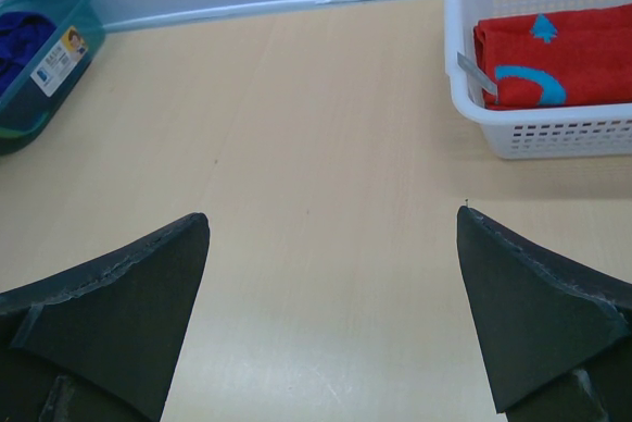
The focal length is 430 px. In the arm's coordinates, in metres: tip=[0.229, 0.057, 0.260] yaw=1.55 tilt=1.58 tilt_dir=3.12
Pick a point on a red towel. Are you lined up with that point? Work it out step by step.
Red towel: at (622, 53)
Spot straight below the gripper: (418, 388)
Error right in the picture ≈ 0.235 m
Error up in the picture ≈ 0.262 m
Picture right, in the arm's axes = (cos(yaw), sin(yaw)) = (cos(1.55), sin(1.55)) = (0.021, 1.000)
Picture up, in the arm's axes = (-sin(yaw), cos(yaw)) = (-1.000, 0.021)
Move = error right × picture right + error up × picture up = 0.235 × (0.021, 1.000) + 0.262 × (-1.000, 0.021) = (-0.257, 0.241) m
Target = tip + move = (0.229, 0.057) + (-0.257, 0.241) = (-0.028, 0.298) m
Distance to move = √((-0.257)² + 0.241²) = 0.352 m
Lined up (within 0.02 m)? 0.352 ≥ 0.02, so no
